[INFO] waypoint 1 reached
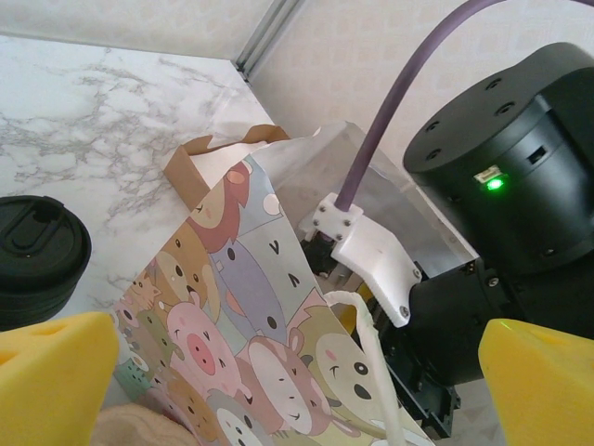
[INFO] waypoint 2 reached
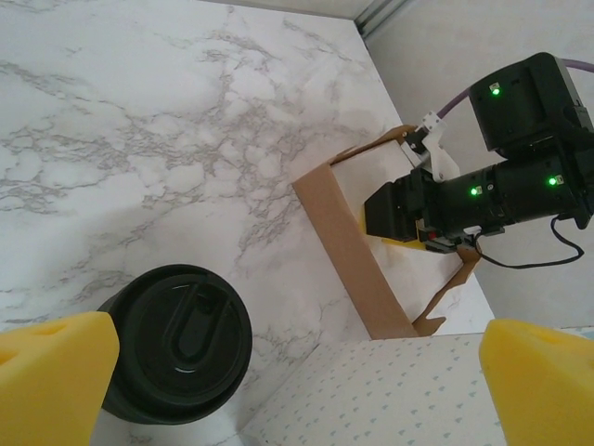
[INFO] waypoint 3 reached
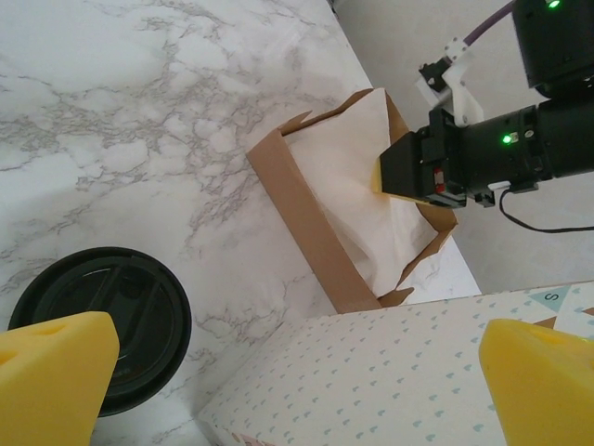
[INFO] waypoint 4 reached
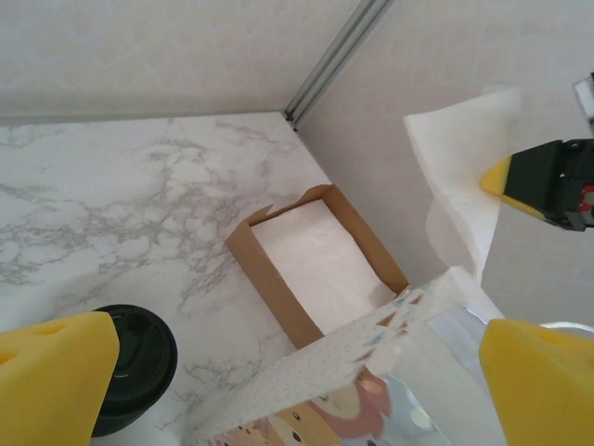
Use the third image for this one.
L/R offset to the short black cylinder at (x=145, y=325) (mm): 83 left
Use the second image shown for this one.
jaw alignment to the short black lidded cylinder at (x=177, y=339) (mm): 66 left, then 79 down
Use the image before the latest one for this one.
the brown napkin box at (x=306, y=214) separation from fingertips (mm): 254
